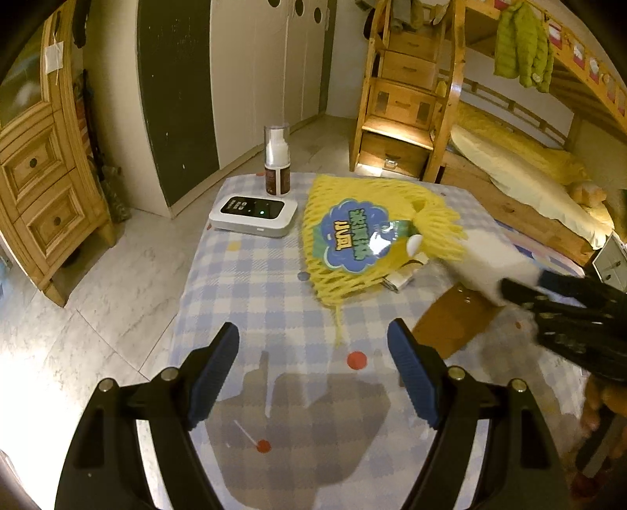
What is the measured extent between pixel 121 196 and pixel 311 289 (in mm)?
1274

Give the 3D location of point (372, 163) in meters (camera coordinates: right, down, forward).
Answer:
(0.373, -0.624, 1.365)

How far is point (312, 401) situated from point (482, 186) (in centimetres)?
139.1

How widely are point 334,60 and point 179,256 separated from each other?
247.8 centimetres

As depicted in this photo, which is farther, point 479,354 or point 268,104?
point 268,104

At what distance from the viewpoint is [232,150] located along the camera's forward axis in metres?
1.16

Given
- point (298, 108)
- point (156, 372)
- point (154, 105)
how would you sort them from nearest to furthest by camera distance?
point (156, 372), point (154, 105), point (298, 108)

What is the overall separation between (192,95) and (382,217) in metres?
1.03

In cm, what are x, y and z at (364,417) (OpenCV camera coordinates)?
(3.5, 10.3, 13.8)

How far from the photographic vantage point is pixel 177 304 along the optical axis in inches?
25.95

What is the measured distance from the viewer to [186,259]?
0.79 metres

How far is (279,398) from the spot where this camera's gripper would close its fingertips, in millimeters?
62

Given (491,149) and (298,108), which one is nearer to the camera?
(491,149)

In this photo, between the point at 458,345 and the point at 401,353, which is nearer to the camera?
the point at 401,353

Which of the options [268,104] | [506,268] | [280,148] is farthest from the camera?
[268,104]

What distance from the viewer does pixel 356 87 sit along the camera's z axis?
2.02 m

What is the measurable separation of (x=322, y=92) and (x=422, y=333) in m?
2.58

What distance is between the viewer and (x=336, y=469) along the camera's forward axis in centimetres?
11.2

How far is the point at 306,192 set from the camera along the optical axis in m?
0.32

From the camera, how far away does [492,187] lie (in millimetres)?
1004

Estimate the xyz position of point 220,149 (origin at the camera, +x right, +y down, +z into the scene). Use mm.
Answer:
(-472, -589, 1067)

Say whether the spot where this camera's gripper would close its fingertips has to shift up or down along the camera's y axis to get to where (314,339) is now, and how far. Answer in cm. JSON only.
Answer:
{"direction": "down", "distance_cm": 2.2}

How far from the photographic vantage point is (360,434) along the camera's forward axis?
0.13 m

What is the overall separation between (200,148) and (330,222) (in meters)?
1.03

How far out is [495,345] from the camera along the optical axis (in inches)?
6.81

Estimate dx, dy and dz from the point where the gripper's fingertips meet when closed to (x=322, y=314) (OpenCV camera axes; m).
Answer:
(0.009, 0.005, 0.063)

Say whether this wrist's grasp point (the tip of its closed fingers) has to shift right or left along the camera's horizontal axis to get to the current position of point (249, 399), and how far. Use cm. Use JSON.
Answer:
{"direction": "left", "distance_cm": 4.3}
